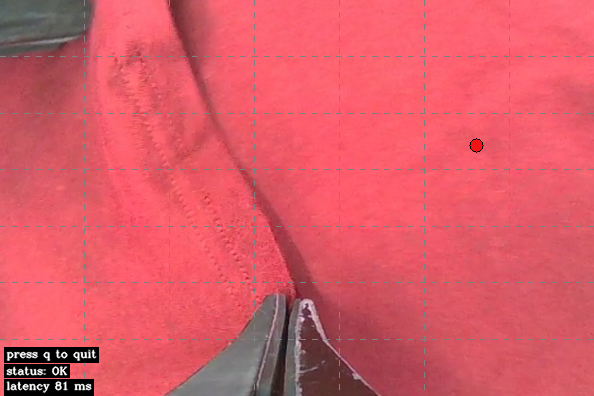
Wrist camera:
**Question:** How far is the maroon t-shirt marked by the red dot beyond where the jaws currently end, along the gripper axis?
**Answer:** 4.1 centimeters

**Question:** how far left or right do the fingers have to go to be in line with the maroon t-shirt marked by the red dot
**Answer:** right 5.8 centimeters

